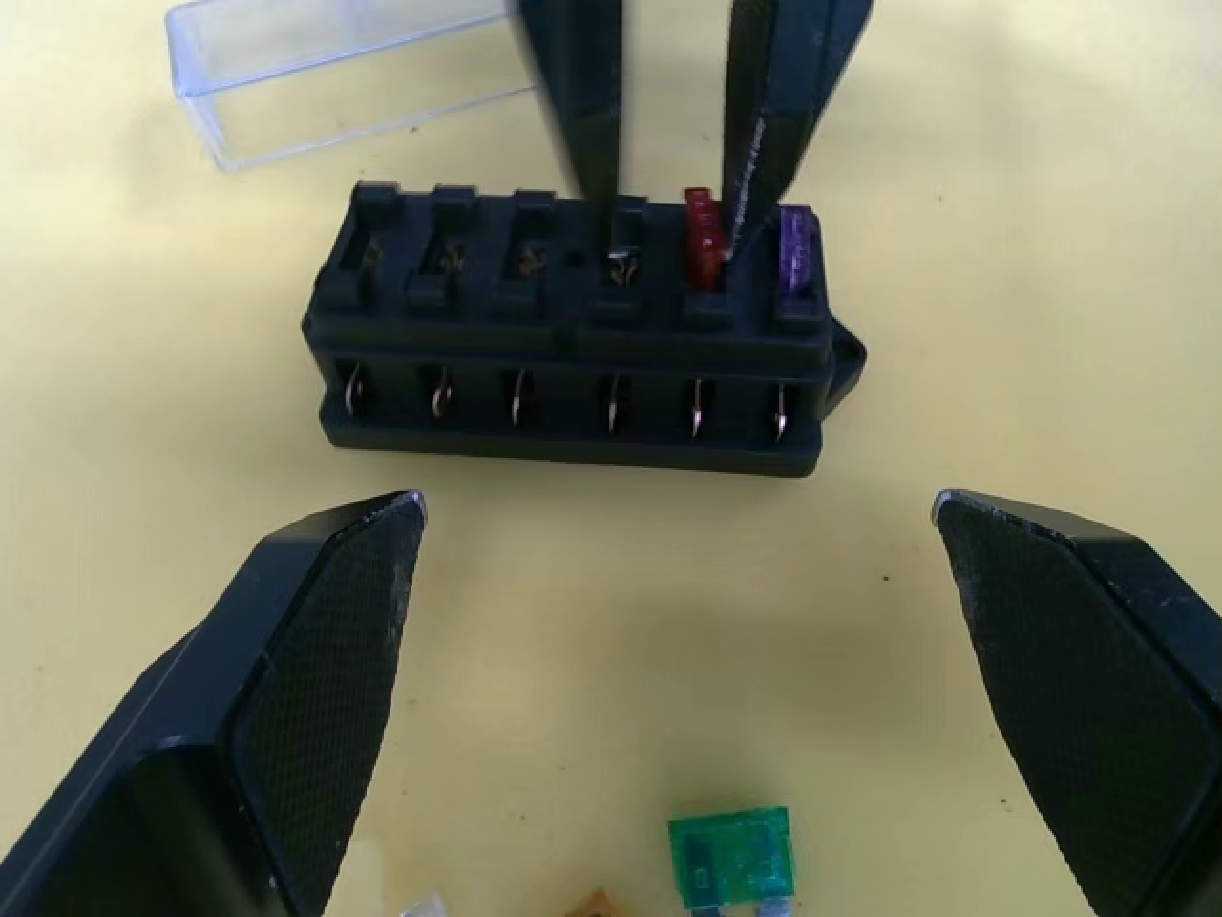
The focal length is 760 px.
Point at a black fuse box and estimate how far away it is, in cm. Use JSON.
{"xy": [571, 325], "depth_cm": 12.3}
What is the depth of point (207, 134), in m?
0.182
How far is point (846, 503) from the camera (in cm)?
13.3
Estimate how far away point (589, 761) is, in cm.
11.5
